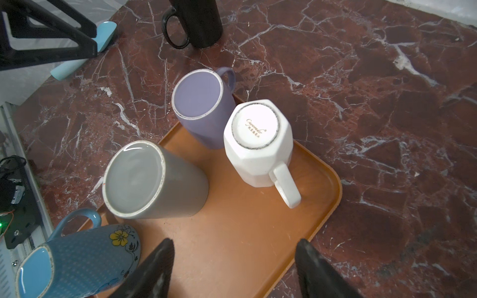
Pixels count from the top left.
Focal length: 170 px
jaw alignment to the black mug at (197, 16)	5.9 cm to the left, 15.5 cm up
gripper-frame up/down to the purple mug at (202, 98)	4.5 cm up
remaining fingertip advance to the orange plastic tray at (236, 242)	9.6 cm
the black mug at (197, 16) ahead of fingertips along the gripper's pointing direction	32.0 cm
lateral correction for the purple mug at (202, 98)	3.6 cm to the left
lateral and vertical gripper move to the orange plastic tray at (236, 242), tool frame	0.7 cm to the right, 12.9 cm down
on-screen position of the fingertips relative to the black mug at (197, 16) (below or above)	below
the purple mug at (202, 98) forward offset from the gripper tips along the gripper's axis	16.1 cm
